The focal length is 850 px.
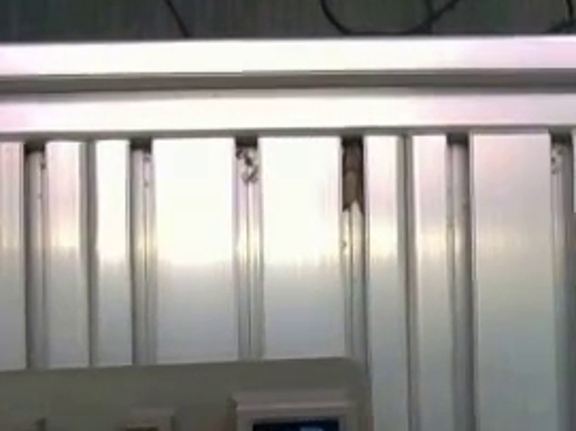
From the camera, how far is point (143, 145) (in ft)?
1.077

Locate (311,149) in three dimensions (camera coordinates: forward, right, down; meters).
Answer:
(0.328, 0.009, -0.024)

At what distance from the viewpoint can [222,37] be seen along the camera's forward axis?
1.209m

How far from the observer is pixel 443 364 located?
0.317m

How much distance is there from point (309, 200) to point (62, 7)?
979 millimetres

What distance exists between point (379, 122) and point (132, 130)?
0.094 meters

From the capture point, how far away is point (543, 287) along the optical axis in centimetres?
32.3

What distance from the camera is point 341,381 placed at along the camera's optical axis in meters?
0.304

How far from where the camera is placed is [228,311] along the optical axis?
1.037 feet

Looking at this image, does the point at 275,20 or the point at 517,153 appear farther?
the point at 275,20

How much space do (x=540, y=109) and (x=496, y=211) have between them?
0.140 ft

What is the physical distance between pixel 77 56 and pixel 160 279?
0.090 meters

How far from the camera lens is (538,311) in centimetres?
32.1

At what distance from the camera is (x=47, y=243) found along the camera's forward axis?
0.319 meters

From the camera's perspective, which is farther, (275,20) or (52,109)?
(275,20)

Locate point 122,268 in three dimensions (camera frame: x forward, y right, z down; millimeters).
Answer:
(317, -63, 20)

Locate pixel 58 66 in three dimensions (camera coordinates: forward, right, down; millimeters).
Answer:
(326, -87, -55)

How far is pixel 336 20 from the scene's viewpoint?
3.985 feet

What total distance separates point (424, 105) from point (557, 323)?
0.322 feet

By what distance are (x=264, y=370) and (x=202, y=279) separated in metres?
0.042
